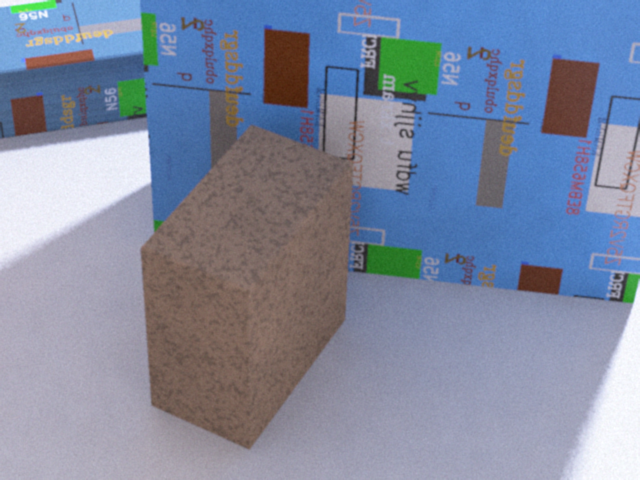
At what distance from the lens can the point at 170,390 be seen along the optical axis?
593 millimetres

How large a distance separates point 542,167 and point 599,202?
26 millimetres

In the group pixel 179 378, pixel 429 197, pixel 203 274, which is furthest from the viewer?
pixel 429 197

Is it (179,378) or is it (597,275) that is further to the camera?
(597,275)

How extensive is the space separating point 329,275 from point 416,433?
2.52 inches

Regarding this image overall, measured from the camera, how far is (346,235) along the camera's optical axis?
1.979 ft

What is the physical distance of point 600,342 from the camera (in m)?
0.63

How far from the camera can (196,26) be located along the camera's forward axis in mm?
583

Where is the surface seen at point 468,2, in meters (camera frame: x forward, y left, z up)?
(0.560, -0.049, 0.079)

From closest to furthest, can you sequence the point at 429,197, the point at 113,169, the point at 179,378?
the point at 179,378 → the point at 429,197 → the point at 113,169

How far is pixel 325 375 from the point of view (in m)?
0.62

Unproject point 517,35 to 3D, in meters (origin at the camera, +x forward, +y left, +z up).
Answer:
(0.567, -0.066, 0.069)

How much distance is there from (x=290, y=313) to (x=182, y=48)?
0.329 ft

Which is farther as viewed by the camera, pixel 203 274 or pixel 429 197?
pixel 429 197

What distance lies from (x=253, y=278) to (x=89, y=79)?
191 millimetres

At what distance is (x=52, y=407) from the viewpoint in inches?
23.79

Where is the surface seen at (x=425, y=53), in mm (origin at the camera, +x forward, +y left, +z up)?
(577, -36, 64)

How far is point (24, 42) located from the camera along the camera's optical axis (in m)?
0.70

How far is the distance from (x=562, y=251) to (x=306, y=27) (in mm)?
135

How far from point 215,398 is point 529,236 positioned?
0.14 meters

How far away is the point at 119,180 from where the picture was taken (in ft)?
2.27

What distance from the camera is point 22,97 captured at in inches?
27.35
